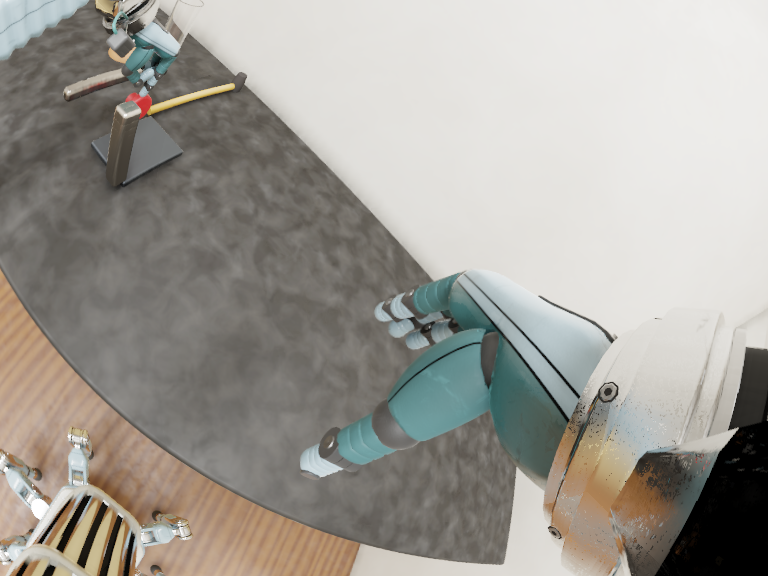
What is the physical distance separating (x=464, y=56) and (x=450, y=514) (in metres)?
0.94

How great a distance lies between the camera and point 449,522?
0.48m

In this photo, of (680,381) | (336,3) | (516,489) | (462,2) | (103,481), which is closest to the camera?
(680,381)

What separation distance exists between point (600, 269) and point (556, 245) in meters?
0.16

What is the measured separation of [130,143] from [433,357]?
1.364ft

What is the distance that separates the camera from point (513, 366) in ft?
0.21

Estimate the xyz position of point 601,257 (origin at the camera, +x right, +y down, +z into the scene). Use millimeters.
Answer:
(572, -80, 647)

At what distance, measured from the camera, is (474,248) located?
752mm

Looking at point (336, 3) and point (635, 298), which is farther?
point (635, 298)

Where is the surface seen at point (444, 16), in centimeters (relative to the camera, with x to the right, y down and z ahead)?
(12.0, -53.7, 41.7)

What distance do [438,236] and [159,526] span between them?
118.1 centimetres

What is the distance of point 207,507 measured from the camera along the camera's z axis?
0.80 m

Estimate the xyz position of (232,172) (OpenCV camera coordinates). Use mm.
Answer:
(-271, -207, 467)

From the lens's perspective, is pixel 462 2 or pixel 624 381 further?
pixel 462 2

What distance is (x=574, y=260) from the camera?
0.68m

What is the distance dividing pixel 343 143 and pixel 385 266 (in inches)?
12.38

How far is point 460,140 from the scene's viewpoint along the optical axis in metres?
0.59

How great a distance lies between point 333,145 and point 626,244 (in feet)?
2.59

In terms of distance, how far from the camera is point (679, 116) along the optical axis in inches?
14.01

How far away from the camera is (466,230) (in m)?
0.73

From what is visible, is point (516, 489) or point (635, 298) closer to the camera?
point (635, 298)

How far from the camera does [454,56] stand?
0.47 m

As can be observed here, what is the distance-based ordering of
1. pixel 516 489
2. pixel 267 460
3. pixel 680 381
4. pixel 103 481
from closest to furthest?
pixel 680 381, pixel 267 460, pixel 103 481, pixel 516 489
